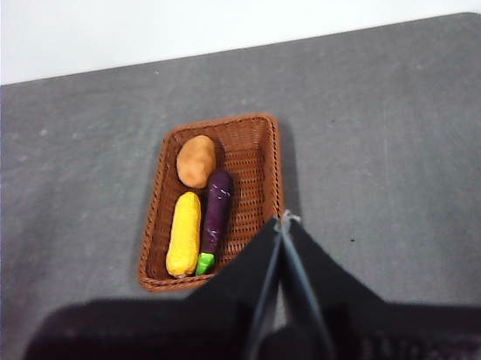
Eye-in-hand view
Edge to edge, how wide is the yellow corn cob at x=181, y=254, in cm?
3.9cm.
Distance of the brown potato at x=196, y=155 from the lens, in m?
0.603m.
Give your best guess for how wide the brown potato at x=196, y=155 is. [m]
0.058m.
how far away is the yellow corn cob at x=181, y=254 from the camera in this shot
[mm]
511mm.
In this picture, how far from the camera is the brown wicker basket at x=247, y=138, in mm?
667mm.
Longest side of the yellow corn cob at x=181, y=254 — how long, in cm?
12.3cm.
